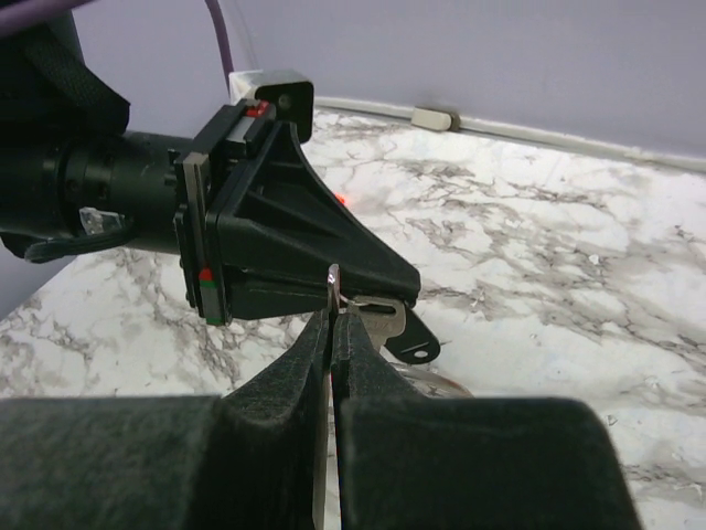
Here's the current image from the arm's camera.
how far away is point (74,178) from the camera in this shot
Roughly 18.3 cm.
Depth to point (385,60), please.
Roughly 60.6 cm.
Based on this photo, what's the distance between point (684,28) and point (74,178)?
Roughly 49.6 cm.
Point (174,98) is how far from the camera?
Roughly 68.2 cm.
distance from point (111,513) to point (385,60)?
Roughly 65.6 cm.
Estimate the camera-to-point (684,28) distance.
Roughly 38.7 cm.
